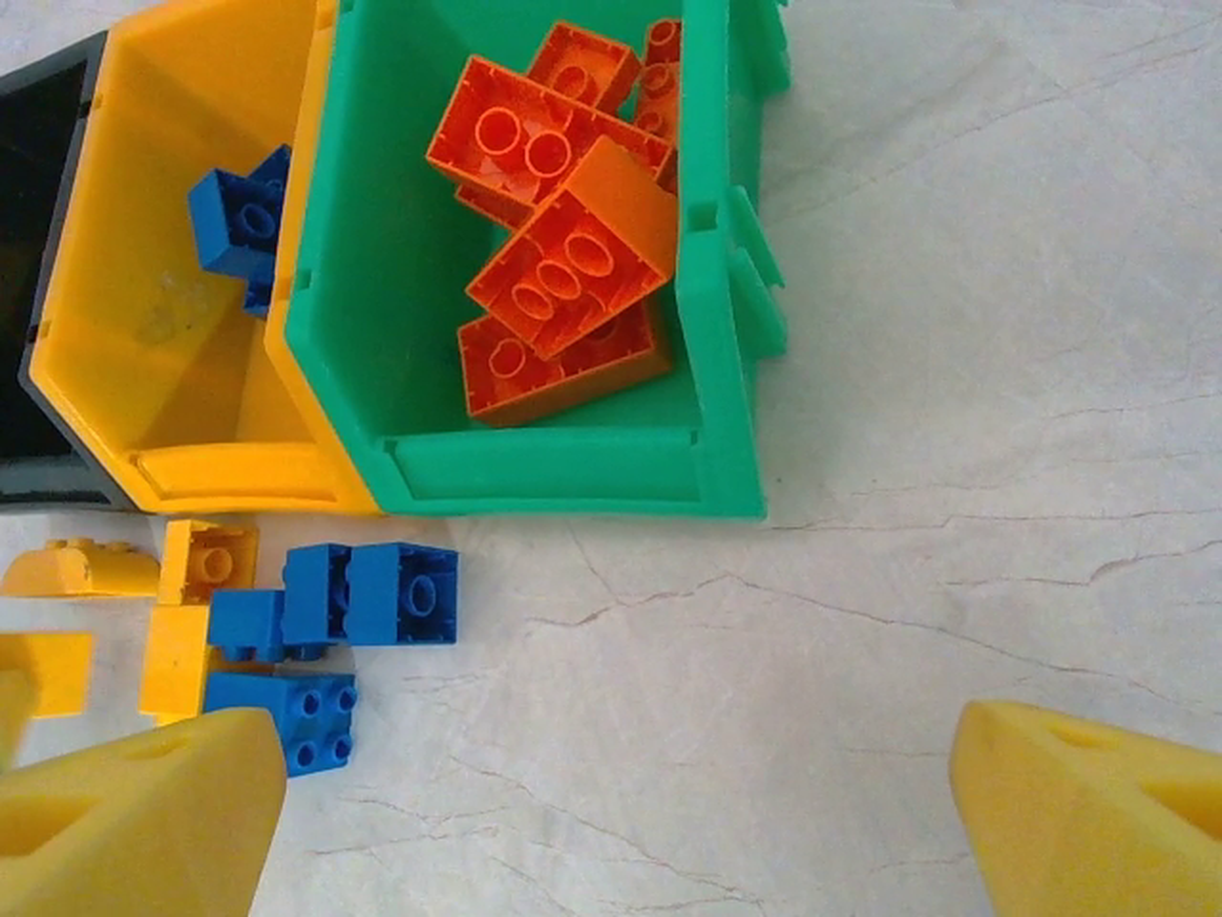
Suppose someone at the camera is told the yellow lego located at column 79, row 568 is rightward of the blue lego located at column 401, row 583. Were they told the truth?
No.

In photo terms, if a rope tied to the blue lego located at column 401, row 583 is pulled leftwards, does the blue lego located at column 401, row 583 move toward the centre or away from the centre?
Away from the centre.

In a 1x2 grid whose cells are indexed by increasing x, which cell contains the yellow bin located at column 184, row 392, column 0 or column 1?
Column 0.

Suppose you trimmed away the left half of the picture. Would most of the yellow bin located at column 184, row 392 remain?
No.

